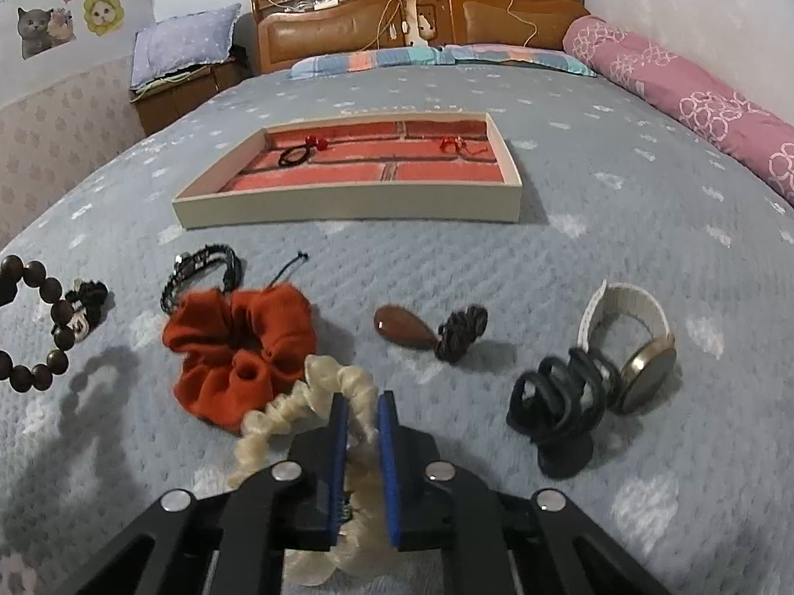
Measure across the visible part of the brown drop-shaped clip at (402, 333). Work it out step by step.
Actual span: about 2.1 cm
Edge pixels: (397, 345), (413, 313)
Span in pixels = sqrt((413 - 397)^2 + (345 - 313)^2) = 36 px
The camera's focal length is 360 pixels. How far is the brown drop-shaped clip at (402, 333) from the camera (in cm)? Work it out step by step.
Depth = focal length * actual span / span in pixels = 360 * 2.1 / 36 = 21.0 cm
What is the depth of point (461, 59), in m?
1.17
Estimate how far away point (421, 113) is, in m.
0.44
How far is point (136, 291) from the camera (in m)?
0.28
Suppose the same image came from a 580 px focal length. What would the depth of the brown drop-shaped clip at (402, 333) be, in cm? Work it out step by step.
Depth = focal length * actual span / span in pixels = 580 * 2.1 / 36 = 33.8 cm
